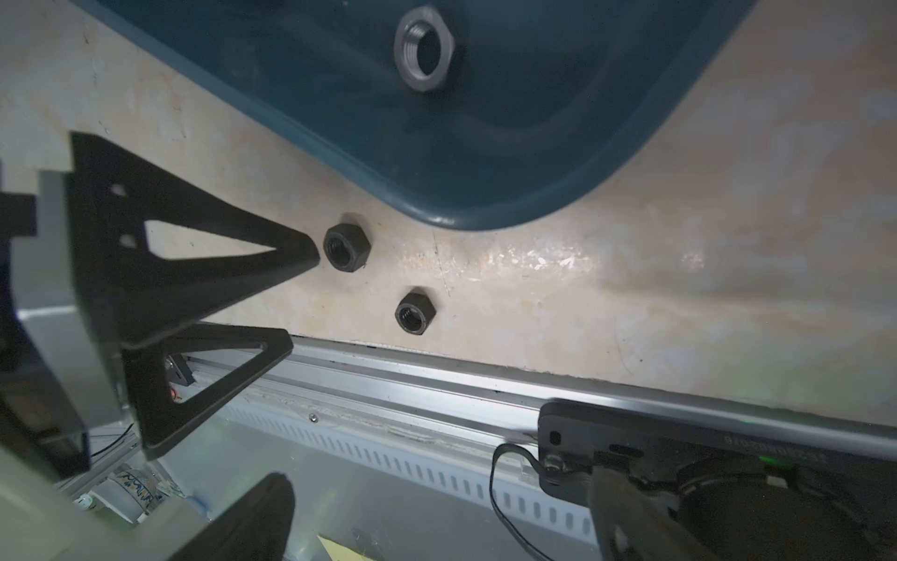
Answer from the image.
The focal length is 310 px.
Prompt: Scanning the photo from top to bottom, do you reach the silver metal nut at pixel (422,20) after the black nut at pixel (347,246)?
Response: No

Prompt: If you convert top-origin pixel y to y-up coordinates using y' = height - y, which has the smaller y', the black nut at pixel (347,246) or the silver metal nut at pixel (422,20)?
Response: The black nut

